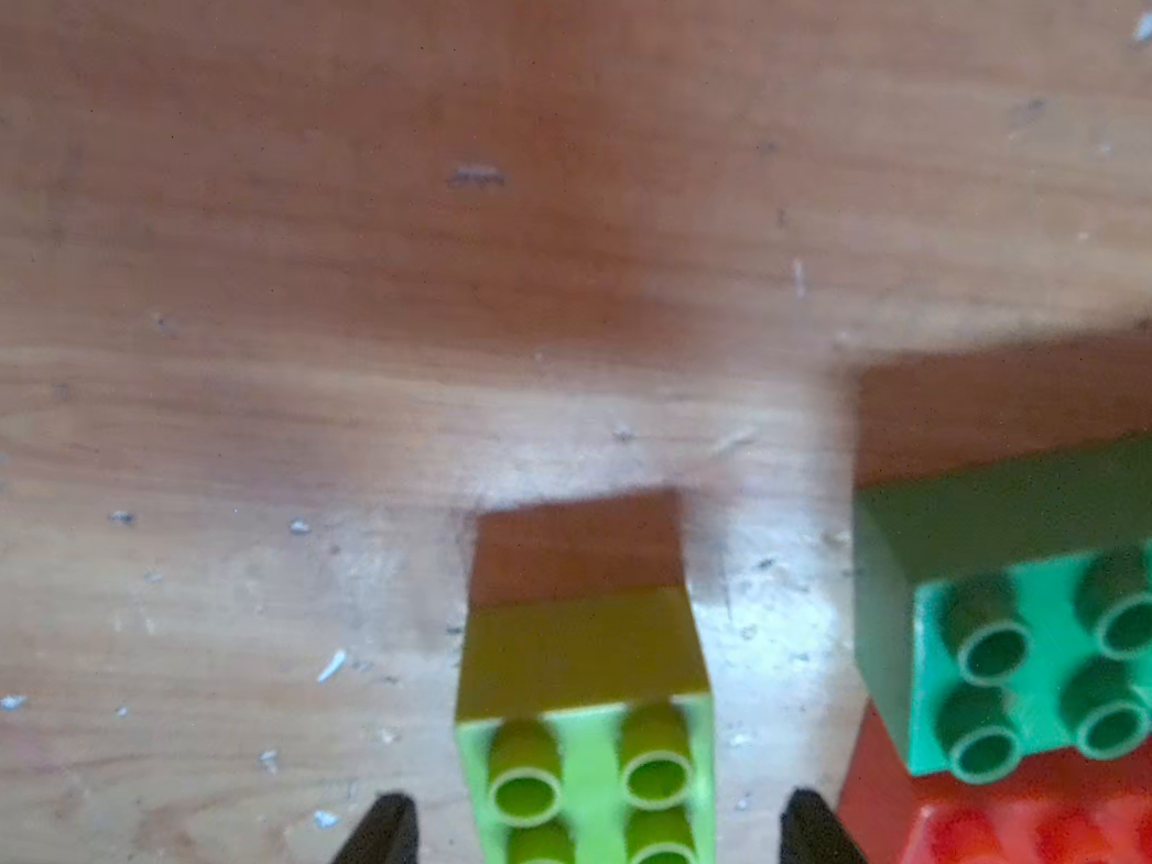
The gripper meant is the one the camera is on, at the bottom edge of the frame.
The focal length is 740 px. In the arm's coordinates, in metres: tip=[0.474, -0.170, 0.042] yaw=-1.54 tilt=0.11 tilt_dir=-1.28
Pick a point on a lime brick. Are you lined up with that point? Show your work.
Lime brick: at (587, 778)
Where the gripper would land: (596, 825)
Error right in the picture ≈ -0.002 m
Error up in the picture ≈ 0.008 m
Picture right, in the arm's axes = (cos(yaw), sin(yaw)) = (cos(-1.54), sin(-1.54)) = (0.031, -1.000)
Picture up, in the arm's axes = (-sin(yaw), cos(yaw)) = (1.000, 0.031)
Move = error right × picture right + error up × picture up = -0.002 × (0.031, -1.000) + 0.008 × (1.000, 0.031) = (0.008, 0.002) m
Goal = tip + move = (0.474, -0.170) + (0.008, 0.002) = (0.482, -0.168) m
Distance to move = √(0.008² + 0.002²) = 0.008 m
Lined up (within 0.02 m)? 0.008 < 0.02, so yes
